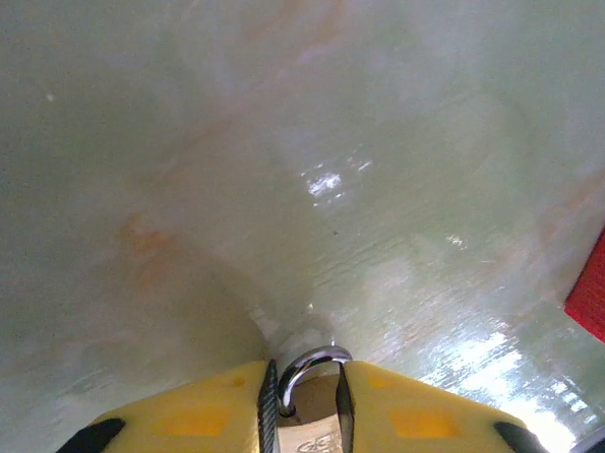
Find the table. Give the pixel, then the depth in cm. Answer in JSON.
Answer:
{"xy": [283, 139], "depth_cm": 6.6}

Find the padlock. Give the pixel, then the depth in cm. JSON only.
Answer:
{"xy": [308, 444], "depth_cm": 10.3}

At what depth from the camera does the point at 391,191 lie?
0.269 feet

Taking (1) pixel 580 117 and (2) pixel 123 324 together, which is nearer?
(2) pixel 123 324

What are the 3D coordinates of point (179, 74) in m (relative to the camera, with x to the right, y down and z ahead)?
(-0.017, -0.021, 0.055)

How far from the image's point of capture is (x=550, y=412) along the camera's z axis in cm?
22.0

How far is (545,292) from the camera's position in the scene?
0.136 m

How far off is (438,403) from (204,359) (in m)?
0.048

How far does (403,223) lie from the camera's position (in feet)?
0.291

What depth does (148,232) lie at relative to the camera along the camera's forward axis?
0.065m

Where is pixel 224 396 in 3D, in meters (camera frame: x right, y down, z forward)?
(-0.014, 0.031, 0.072)

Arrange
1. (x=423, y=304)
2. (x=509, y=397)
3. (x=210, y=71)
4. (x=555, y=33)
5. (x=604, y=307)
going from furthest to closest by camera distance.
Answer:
(x=509, y=397) > (x=604, y=307) > (x=423, y=304) > (x=555, y=33) > (x=210, y=71)

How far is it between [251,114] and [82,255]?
35mm

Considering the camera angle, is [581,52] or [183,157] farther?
[581,52]

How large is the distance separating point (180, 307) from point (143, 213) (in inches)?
0.85

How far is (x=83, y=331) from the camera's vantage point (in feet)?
0.230

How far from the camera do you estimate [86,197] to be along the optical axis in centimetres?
5.8

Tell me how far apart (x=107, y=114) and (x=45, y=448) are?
0.072m

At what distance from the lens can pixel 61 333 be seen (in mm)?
68
